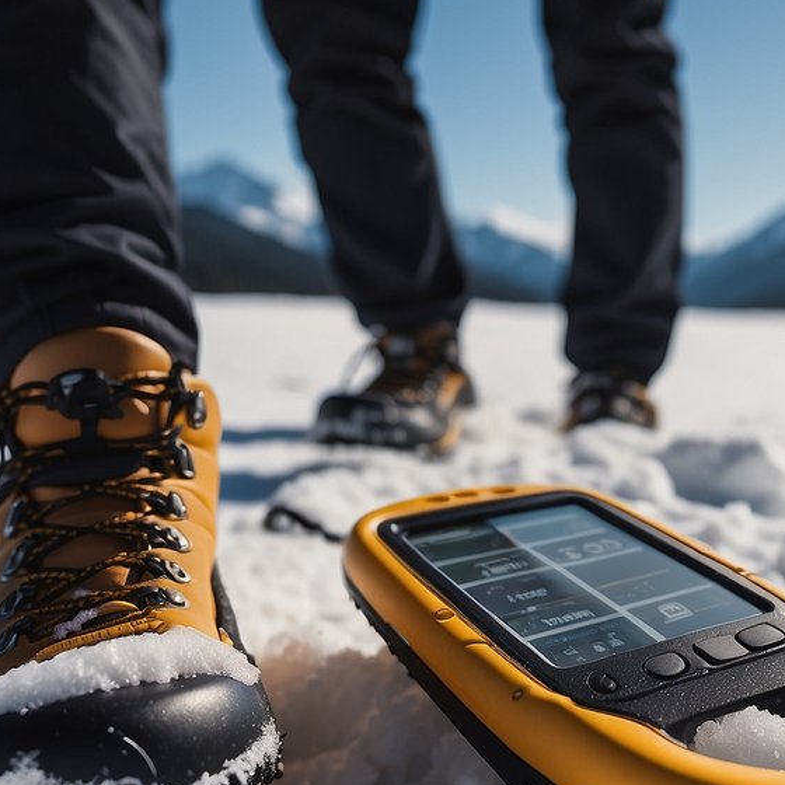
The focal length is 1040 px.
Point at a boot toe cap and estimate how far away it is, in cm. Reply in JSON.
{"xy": [94, 770], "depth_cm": 28.1}
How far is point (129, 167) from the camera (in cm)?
44.3
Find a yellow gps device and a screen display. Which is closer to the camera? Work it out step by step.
Yellow gps device: pixel (645, 674), depth: about 31.6 cm
Screen display: pixel (574, 583), depth: about 38.8 cm
Depths: 31.6 < 38.8
Closer: yellow gps device
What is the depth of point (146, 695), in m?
0.30
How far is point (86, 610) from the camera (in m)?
0.35
